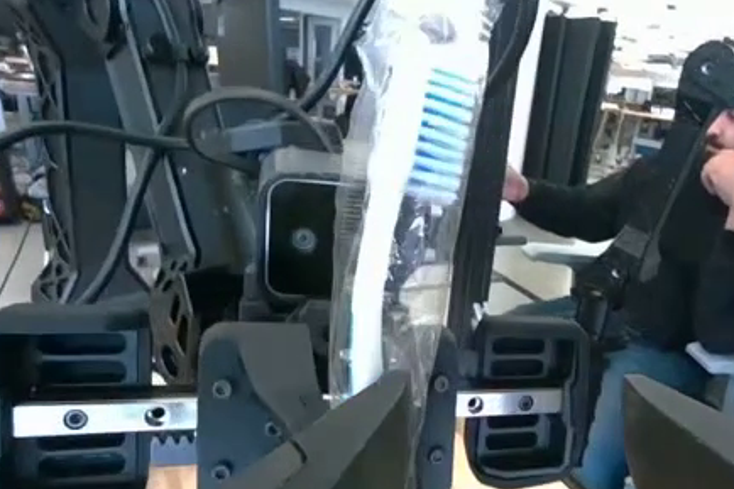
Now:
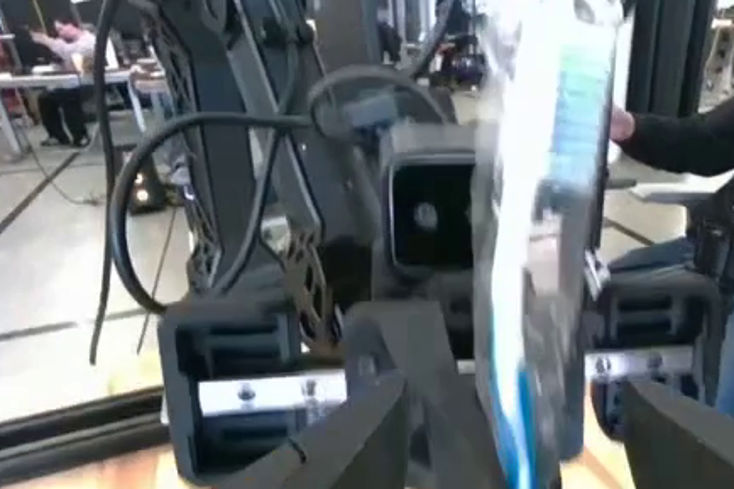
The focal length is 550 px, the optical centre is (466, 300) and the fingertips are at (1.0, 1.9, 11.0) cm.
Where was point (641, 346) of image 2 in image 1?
[514, 387]
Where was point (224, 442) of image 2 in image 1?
[40, 476]
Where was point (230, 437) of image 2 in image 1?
[49, 471]
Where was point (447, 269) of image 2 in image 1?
[322, 297]
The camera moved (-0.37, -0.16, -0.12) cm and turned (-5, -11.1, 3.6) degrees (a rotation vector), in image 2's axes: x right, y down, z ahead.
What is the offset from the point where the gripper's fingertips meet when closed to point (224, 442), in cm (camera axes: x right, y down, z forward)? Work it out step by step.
Same point in image 1: (40, 476)
Lens distortion: small, but there's too little parallax to triangulate reliably
Depth ≈ 19.1 cm
Right of the camera = (x - centre x) * depth / focal length = (224 - 466) * 19.1 / 550 = -8.4 cm
Down from the camera = (y - centre y) * depth / focal length = (442 - 300) * 19.1 / 550 = 4.9 cm
From the fingertips = (right, down, depth) - fingertips = (-8.4, 4.9, 19.1) - (1.0, 1.9, 11.0) = (-9.4, 3.0, 8.1) cm
Between the fingers? no
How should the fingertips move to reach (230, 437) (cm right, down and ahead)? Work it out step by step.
Same point in image 1: (49, 471)
Lens distortion: small, but there's too little parallax to triangulate reliably
Depth ≈ 19.1 cm
Right of the camera = (x - centre x) * depth / focal length = (230 - 466) * 19.1 / 550 = -8.2 cm
Down from the camera = (y - centre y) * depth / focal length = (437 - 300) * 19.1 / 550 = 4.8 cm
From the fingertips = (right, down, depth) - fingertips = (-8.2, 4.8, 19.1) - (1.0, 1.9, 11.0) = (-9.2, 2.9, 8.1) cm
Between the fingers? no
